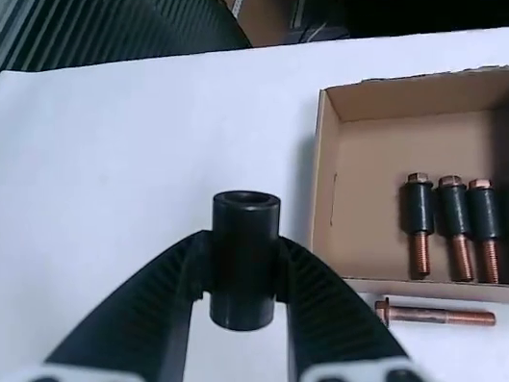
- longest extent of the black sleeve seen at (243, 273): 4.2 centimetres
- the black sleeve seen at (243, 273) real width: 1.9 centimetres
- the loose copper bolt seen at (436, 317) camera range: 28.8 centimetres
